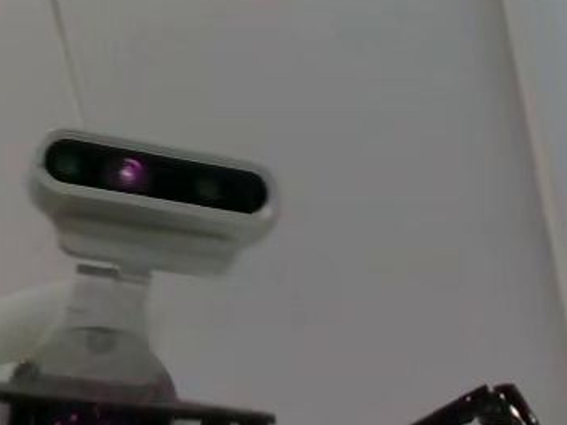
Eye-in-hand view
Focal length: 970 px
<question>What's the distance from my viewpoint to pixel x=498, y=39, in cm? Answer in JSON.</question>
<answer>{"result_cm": 80.2}</answer>
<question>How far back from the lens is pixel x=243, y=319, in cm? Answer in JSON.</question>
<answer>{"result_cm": 75.5}</answer>
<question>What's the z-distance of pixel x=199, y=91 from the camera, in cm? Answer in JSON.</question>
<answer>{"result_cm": 74.9}</answer>
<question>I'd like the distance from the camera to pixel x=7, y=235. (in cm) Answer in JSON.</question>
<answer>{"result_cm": 71.8}</answer>
